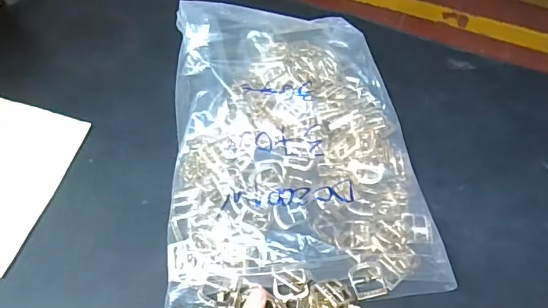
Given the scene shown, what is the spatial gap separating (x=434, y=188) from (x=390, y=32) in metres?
0.20

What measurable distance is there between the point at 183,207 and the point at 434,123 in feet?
0.79

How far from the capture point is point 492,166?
0.41 m

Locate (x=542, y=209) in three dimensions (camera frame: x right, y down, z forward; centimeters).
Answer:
(22.6, 4.7, 37.7)

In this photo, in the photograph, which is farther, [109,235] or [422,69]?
[422,69]

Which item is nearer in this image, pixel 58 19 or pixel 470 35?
pixel 58 19

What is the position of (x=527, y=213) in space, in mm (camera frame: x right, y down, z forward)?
(211, 50, 374)

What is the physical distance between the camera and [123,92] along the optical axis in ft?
1.46

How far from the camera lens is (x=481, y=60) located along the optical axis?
48.6cm

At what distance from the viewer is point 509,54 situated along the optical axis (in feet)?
5.23

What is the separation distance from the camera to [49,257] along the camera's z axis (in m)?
0.35

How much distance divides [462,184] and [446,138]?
4.8 cm

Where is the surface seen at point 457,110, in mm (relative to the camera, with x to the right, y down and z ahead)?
(177, -42, 440)

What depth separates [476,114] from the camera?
43.6cm

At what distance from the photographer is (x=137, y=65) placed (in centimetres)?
46.8

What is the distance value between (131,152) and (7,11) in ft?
0.78

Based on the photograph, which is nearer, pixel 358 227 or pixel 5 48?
pixel 358 227

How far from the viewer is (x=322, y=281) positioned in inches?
13.28

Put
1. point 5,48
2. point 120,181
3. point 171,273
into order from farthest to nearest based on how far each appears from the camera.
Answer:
point 5,48 > point 120,181 > point 171,273

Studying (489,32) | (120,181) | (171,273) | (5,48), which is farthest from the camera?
(489,32)

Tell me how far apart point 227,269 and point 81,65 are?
0.27m

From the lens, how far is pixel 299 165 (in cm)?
39.4

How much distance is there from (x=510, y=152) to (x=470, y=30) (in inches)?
55.65
